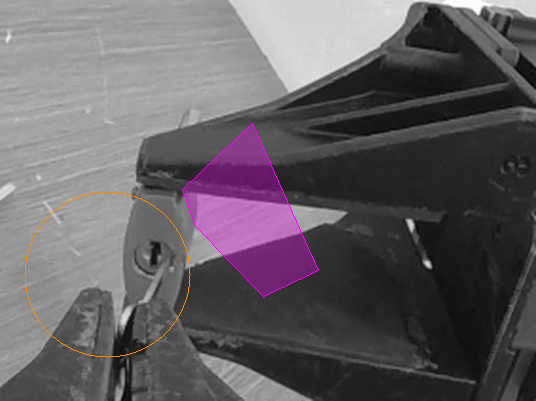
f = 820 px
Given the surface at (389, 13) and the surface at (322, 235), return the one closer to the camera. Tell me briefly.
Should be the surface at (322, 235).
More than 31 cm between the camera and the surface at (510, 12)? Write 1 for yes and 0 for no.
0
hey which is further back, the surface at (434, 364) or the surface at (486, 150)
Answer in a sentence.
I think the surface at (434, 364).
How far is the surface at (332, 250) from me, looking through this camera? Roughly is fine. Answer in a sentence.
The camera is 22 cm from the surface at (332, 250).
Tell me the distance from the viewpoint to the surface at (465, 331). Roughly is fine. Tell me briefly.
20 cm from the camera.
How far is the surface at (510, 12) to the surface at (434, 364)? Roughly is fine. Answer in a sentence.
They're about 11 cm apart.
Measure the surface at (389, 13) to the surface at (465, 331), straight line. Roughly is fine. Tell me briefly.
Close to 61 cm.
